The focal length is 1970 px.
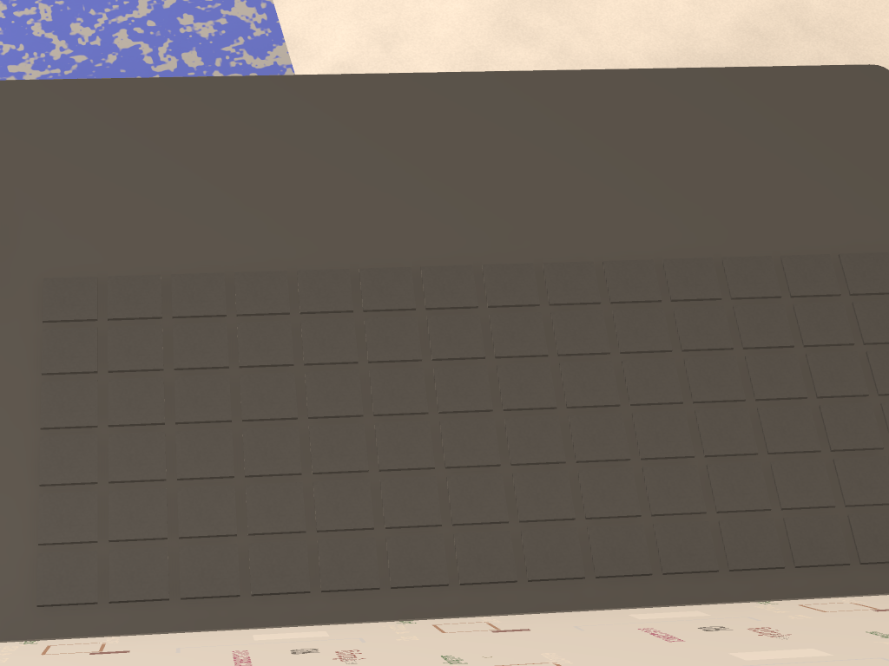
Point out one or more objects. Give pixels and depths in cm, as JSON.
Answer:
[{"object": "laptop", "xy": [446, 368], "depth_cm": 58.4}]

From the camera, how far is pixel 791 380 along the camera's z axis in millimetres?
592

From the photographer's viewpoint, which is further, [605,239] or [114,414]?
[605,239]

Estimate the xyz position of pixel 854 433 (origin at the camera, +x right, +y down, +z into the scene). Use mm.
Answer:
(121, 30, 582)

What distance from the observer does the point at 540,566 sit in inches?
21.52

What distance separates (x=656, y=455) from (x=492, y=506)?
5.2cm

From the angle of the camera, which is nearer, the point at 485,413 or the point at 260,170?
the point at 485,413

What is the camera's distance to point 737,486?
0.568m

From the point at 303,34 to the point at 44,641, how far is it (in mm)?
256

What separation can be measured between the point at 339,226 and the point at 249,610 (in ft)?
0.450

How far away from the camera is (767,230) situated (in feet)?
2.061

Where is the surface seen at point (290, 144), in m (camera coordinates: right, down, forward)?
(-0.049, -0.061, 0.633)

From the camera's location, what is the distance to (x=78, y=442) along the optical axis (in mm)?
558

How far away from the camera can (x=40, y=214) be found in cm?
60.8

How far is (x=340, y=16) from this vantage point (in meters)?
0.688

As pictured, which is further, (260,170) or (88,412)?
(260,170)

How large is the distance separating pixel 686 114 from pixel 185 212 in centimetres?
17.0

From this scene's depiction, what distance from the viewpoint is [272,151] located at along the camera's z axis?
24.83 inches
